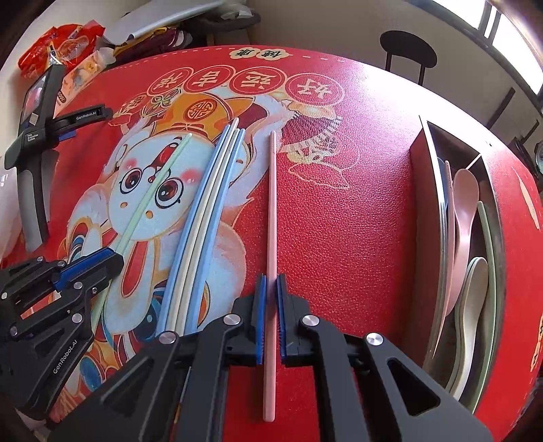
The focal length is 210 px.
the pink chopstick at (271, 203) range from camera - 152mm
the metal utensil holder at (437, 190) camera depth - 109mm
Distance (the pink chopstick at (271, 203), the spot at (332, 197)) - 47mm
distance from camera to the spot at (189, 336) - 74mm
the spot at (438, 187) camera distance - 110mm
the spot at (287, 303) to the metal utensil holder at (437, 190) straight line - 126mm
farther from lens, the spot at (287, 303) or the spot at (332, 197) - the spot at (332, 197)
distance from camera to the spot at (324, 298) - 128mm
